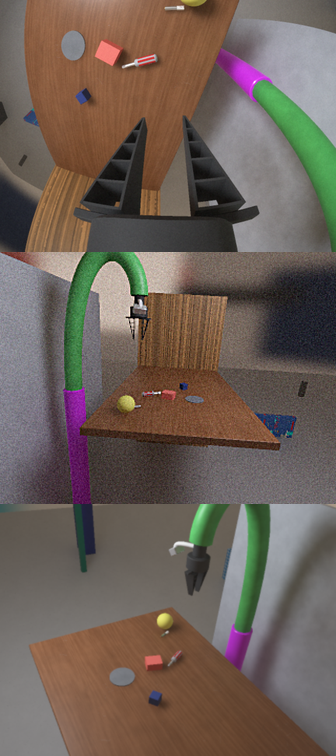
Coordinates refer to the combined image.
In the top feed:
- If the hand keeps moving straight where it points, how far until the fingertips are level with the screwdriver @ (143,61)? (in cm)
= 24.0
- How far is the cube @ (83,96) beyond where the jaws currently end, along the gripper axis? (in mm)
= 227
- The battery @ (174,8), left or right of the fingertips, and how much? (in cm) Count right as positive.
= 1.7
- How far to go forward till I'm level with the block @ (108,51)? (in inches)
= 9.1
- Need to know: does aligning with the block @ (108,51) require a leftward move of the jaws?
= Yes.
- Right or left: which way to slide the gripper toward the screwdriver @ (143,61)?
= left
